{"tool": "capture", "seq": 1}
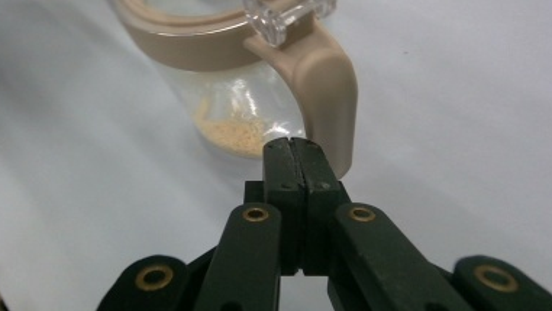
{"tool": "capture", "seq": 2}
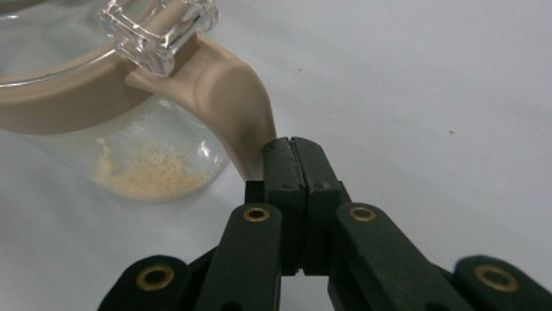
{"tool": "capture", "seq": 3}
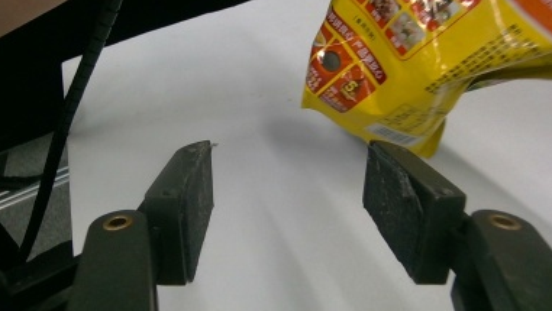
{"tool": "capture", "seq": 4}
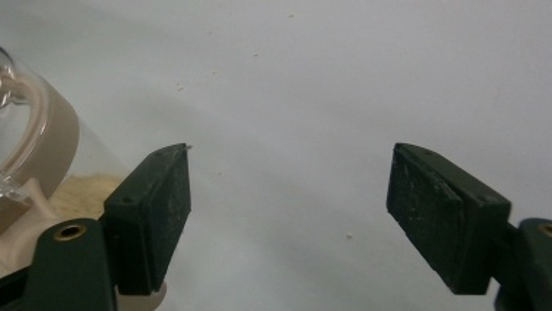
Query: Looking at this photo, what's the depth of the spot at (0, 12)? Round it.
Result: 35 centimeters, roughly.
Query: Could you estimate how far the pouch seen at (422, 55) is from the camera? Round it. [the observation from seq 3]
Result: Somewhere near 13 centimeters.
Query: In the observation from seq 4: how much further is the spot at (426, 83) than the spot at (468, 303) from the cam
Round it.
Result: 7 centimeters.
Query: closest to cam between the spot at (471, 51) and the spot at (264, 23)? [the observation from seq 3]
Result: It's the spot at (471, 51).
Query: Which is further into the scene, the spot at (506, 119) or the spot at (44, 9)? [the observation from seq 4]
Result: The spot at (44, 9) is further away.
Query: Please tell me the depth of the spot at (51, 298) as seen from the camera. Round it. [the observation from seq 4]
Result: Somewhere near 5 centimeters.
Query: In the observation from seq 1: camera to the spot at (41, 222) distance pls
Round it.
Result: Depth: 18 centimeters.
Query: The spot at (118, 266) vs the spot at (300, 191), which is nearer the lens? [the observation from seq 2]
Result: Closer: the spot at (300, 191)
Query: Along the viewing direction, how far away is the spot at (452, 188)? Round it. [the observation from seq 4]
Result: Its depth is about 8 centimeters.
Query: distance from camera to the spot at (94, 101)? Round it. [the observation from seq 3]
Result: Close to 30 centimeters.
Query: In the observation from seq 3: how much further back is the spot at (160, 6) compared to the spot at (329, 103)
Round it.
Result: I'd say 61 centimeters.
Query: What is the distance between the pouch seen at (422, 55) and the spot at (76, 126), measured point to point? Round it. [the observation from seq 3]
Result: About 28 centimeters, straight-line.
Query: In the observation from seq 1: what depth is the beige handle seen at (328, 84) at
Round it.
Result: Maybe 9 centimeters.
